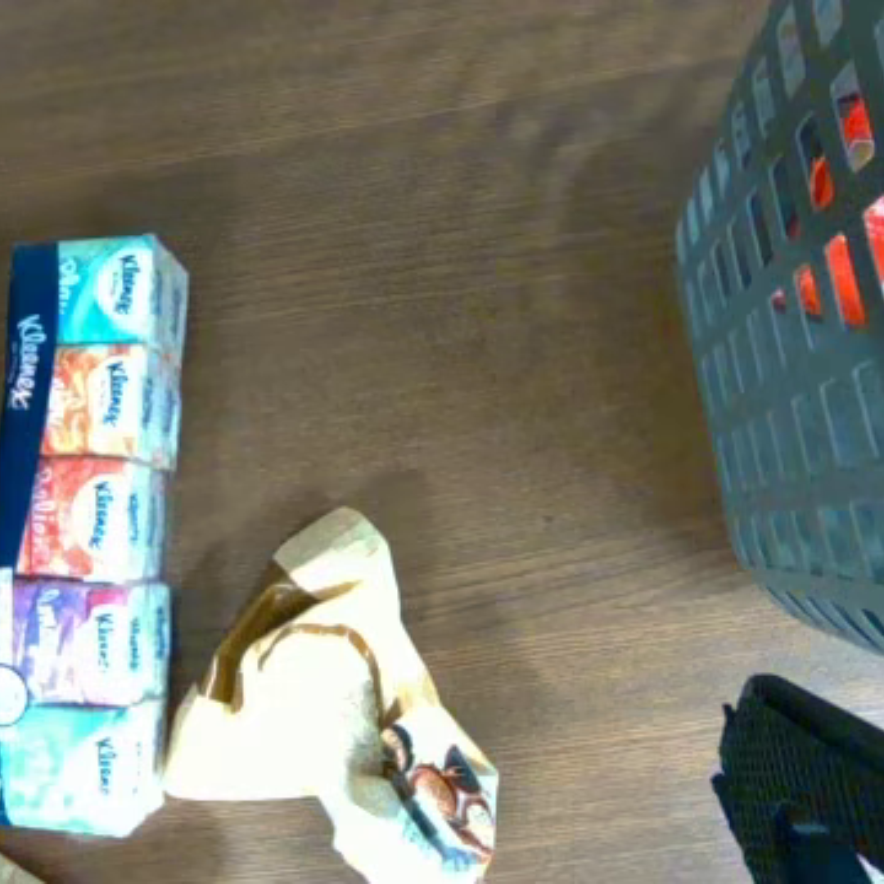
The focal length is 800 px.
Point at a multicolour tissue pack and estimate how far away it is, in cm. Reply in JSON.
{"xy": [69, 732], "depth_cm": 33.9}
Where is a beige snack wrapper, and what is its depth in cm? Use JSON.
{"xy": [315, 720], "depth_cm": 35.3}
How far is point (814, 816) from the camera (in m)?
0.08
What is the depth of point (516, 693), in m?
0.38
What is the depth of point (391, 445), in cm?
40.9
